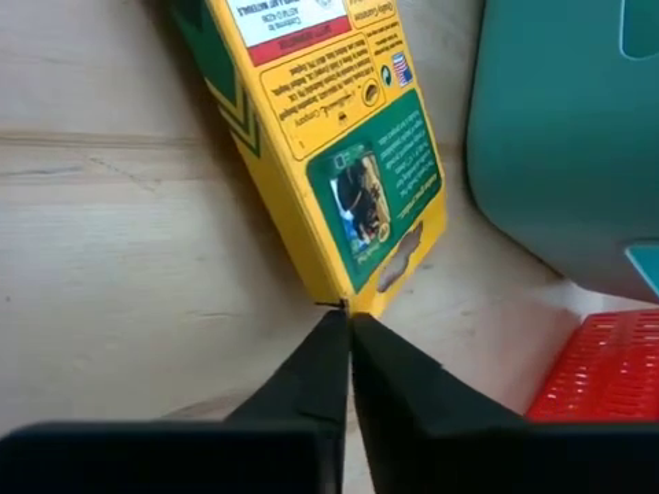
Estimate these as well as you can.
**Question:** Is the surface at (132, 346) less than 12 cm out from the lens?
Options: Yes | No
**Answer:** Yes

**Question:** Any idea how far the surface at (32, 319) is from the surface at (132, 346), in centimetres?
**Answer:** 2.0 cm.

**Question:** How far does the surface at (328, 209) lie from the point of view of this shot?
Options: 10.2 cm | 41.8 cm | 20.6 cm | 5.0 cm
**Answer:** 10.2 cm

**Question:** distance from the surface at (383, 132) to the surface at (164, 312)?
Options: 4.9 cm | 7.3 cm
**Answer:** 7.3 cm

